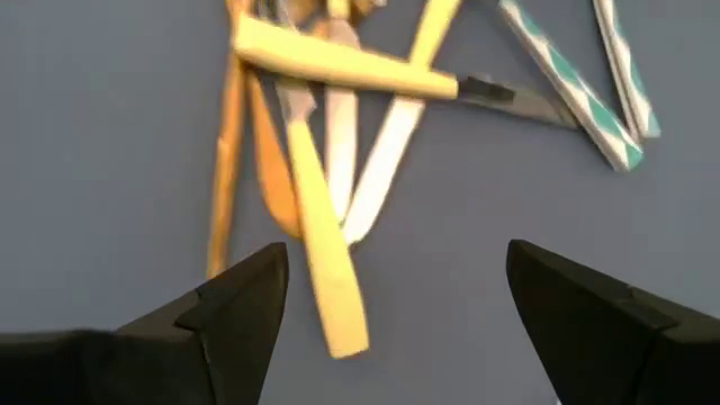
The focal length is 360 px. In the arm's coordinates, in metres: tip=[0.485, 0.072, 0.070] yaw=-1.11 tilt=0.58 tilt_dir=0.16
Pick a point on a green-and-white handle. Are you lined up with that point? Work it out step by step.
Green-and-white handle: pixel (621, 150)
Spot straight below the gripper: (354, 264)
Offset right in the image ~ 0.151 m
Offset up in the image ~ 0.065 m
Image right, in the arm's axes = (cos(yaw), sin(yaw)) = (cos(-1.11), sin(-1.11)) = (0.445, -0.896)
Image up, in the arm's axes = (-sin(yaw), cos(yaw)) = (0.896, 0.445)
Move = offset right * image right + offset up * image up = 0.151 * (0.445, -0.896) + 0.065 * (0.896, 0.445) = (0.125, -0.106) m
Target = tip + move = (0.485, 0.072) + (0.125, -0.106) = (0.610, -0.034) m
Length of the move = sqrt(0.125**2 + (-0.106)**2) = 0.164 m
Lined up (within 0.02 m)? 0.164 >= 0.02, so no
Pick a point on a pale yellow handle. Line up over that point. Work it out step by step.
Pale yellow handle: pixel (339, 297)
Spot straight below the gripper: (354, 264)
Offset right in the image ~ -0.008 m
Offset up in the image ~ -0.015 m
Image right, in the arm's axes = (cos(yaw), sin(yaw)) = (cos(-1.11), sin(-1.11)) = (0.445, -0.896)
Image up, in the arm's axes = (-sin(yaw), cos(yaw)) = (0.896, 0.445)
Move = offset right * image right + offset up * image up = -0.008 * (0.445, -0.896) + (-0.015) * (0.896, 0.445) = (-0.017, 0.000) m
Target = tip + move = (0.485, 0.072) + (-0.017, 0.000) = (0.468, 0.072) m
Length of the move = sqrt((-0.017)**2 + 0.000**2) = 0.017 m
Lined up before the move (within 0.02 m)? 0.017 < 0.02, so yes
